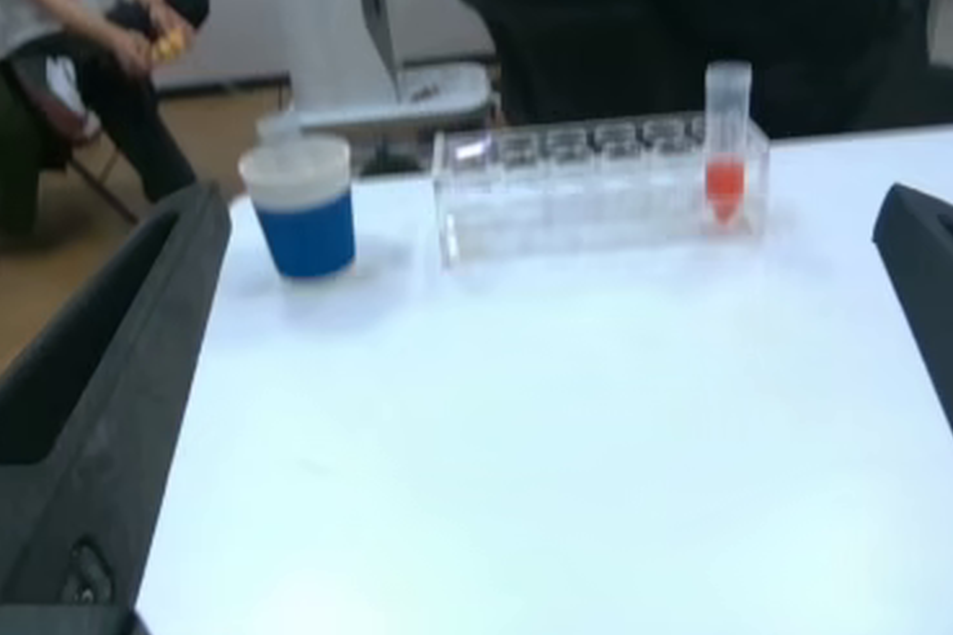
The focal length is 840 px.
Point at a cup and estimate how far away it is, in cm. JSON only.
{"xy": [298, 169], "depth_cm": 60.4}
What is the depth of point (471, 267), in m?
0.607
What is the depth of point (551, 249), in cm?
61.8
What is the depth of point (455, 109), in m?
2.232
